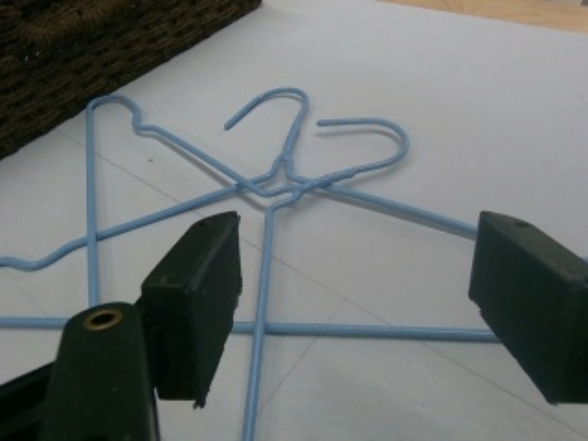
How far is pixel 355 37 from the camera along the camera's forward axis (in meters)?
0.353

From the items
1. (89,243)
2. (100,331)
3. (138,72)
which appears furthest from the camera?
(138,72)

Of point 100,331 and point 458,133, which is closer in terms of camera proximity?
point 100,331

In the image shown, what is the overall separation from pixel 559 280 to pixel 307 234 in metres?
0.155

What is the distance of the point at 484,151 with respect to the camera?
23.5 centimetres

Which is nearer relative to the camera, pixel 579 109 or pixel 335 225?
pixel 335 225

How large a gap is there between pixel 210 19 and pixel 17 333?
0.320 metres

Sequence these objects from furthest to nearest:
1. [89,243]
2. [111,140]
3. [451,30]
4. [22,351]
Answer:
[451,30] → [111,140] → [89,243] → [22,351]

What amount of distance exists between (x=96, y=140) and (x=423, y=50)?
26.9 cm

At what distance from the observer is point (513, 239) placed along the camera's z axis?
83 millimetres

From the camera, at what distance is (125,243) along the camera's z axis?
0.238m

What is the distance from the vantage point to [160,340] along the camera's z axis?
73mm

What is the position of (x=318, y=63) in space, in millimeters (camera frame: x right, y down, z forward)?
(21, -132, 334)

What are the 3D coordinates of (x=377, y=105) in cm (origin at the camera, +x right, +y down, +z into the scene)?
(6.0, -8.2, 28.3)

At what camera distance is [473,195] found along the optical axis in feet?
0.705

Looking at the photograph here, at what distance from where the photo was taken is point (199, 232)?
0.304ft

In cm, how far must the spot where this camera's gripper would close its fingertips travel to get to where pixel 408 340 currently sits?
8.0

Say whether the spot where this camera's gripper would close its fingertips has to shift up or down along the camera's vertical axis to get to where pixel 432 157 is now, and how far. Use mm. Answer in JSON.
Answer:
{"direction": "up", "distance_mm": 47}

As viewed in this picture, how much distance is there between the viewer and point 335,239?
212mm

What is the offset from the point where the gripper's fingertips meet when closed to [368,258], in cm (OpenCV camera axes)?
(2.2, 1.1, 9.0)

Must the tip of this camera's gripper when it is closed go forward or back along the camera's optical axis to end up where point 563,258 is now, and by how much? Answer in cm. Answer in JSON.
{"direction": "back", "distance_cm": 3.8}

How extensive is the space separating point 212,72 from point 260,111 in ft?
0.273

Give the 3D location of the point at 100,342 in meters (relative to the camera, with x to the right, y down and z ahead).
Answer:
(-0.030, 0.019, 0.065)

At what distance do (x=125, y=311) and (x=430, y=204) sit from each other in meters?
0.180

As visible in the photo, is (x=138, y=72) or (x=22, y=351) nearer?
(x=22, y=351)

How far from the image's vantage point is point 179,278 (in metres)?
0.074

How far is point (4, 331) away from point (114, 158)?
131 millimetres
